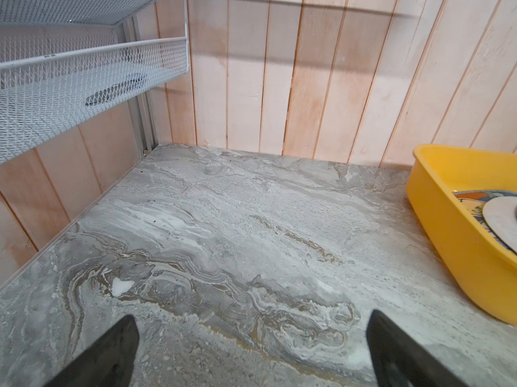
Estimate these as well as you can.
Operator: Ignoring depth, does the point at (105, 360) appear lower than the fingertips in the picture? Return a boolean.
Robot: true
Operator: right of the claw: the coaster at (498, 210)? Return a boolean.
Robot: true
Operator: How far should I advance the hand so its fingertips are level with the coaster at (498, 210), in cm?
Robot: 20.3 centimetres
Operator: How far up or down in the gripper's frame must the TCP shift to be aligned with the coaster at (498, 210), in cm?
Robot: 7.5 centimetres down
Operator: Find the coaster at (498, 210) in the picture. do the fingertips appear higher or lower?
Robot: lower
